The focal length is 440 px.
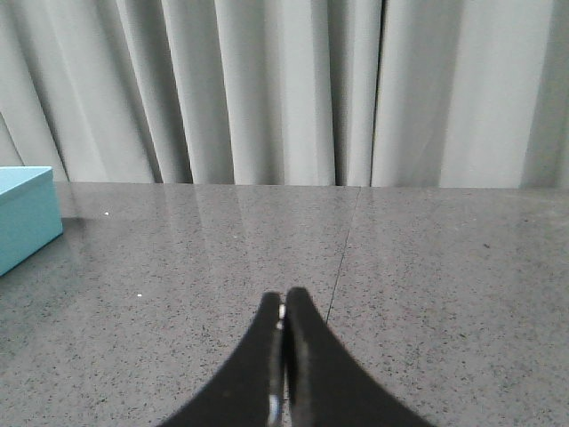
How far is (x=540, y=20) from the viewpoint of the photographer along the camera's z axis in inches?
22.84

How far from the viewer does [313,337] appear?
0.286 ft

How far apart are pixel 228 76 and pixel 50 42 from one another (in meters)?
0.34

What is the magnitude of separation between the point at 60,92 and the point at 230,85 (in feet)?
1.12

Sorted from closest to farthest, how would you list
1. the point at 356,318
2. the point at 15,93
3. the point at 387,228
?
the point at 356,318
the point at 387,228
the point at 15,93

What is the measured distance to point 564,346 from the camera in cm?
37.2

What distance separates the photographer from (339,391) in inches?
2.71

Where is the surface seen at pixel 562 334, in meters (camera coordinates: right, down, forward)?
(0.244, 0.114, 0.384)

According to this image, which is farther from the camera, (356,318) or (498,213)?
(498,213)

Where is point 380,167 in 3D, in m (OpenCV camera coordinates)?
(0.162, -0.058, 0.720)

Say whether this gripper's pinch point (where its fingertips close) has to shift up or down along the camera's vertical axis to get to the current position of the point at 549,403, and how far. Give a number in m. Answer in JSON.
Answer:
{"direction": "down", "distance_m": 0.114}

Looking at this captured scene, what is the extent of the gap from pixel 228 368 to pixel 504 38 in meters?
0.67

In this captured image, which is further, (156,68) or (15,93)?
(15,93)

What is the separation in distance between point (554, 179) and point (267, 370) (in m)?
0.75

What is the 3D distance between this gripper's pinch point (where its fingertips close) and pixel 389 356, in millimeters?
293

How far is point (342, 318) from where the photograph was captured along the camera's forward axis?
0.43 m

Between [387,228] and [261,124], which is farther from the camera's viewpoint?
[261,124]

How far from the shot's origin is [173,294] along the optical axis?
0.49m

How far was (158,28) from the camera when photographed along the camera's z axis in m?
0.75

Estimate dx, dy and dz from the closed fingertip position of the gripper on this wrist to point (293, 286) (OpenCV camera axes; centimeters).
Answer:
(1.0, 6.0, 36.8)

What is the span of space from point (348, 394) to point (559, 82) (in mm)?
696

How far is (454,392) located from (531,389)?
0.06m

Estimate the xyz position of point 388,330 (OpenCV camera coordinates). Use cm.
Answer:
(9.8, 11.8, 40.7)

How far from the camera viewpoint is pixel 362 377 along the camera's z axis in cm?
7.4

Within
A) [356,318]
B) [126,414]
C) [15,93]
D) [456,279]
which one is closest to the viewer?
[126,414]

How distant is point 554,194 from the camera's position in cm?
64.2

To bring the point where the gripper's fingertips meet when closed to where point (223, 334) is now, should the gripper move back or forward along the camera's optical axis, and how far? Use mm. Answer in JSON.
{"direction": "forward", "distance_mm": 303}
